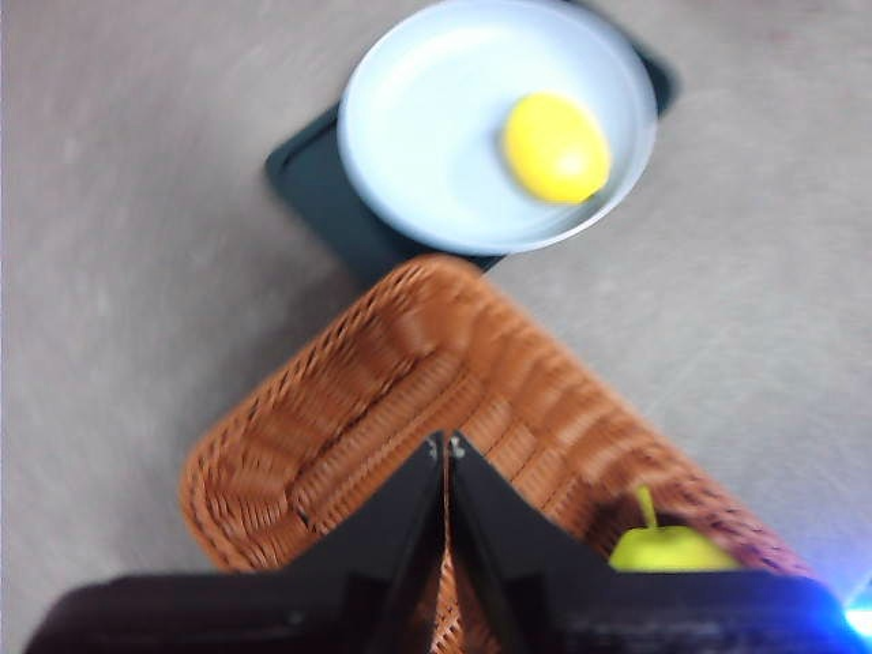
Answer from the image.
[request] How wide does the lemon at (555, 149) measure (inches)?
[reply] Approx. 2.3 inches.
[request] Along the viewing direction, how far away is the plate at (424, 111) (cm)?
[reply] Approx. 44.3 centimetres.
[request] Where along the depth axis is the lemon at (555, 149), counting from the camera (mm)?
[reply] Approx. 373 millimetres.
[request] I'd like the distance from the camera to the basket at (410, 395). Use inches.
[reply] Approx. 14.8 inches.
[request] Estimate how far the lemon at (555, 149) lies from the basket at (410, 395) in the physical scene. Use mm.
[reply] Approx. 173 millimetres.
